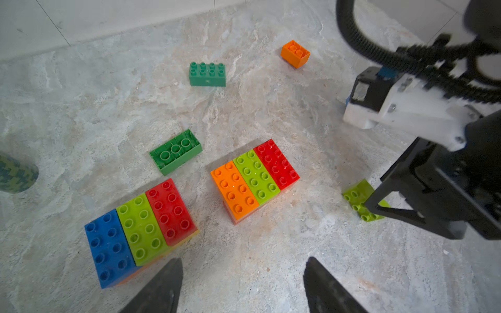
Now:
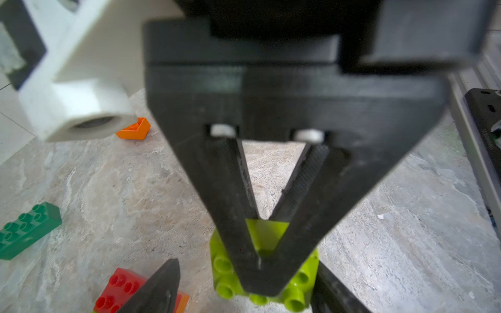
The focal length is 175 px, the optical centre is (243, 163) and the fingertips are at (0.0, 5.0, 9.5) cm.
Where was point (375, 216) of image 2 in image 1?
[441, 248]
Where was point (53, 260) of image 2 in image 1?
[215, 105]
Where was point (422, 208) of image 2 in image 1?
[482, 273]
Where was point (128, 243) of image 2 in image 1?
[263, 131]
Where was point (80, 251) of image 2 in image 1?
[232, 112]
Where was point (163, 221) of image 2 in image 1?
[289, 135]
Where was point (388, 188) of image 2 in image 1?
[466, 243]
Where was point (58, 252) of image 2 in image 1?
[219, 103]
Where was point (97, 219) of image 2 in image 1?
[247, 101]
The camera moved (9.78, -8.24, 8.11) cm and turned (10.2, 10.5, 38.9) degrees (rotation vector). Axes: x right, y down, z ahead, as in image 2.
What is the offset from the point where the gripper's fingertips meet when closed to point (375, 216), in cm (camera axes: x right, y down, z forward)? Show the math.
In image 1: (441, 248)
Lens distortion: small
Corrected for the turn = (441, 248) rotated by (-10.2, -10.5, -38.9) degrees = (402, 149)
Disparity in y = 149 - 216 = -67 px
Pixels from centre = 149 - 163 = -14 px
Depth = (focal length * move down - pixels from centre * move ahead) / disparity = (175 * (-8.24) - (-14) * 8.11) / (-67) = (-1442 - (-113.54)) / (-67) = -1328.46 / (-67) = 19.8 cm
Right of the camera: about 14.9 cm
Down from the camera: about 5.6 cm
Offset = (right, down, depth) - fingertips = (14.9, 5.6, 19.8) - (0.0, 5.0, 9.5) = (14.9, 0.6, 10.3) cm
Would the fingertips close on that exact spot? no
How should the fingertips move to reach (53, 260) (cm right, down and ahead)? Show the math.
In image 1: (215, 105)
Lens distortion: small
Corrected for the turn = (215, 105) rotated by (-10.2, -10.5, -38.9) degrees = (163, 175)
Disparity in x = 163 - 53 = 110 px
Pixels from centre = 163 - 243 = -80 px
Depth = (focal length * move right - pixels from centre * move ahead) / disparity = (175 * 9.78 - (-80) * 8.11) / 110 = (1711.5 - (-648.8)) / 110 = 2360.3 / 110 = 21.5 cm
Right of the camera: about -23.5 cm
Down from the camera: about 11.1 cm
Offset = (right, down, depth) - fingertips = (-23.5, 11.1, 21.5) - (0.0, 5.0, 9.5) = (-23.5, 6.1, 12.0) cm
Would the fingertips close on that exact spot? no
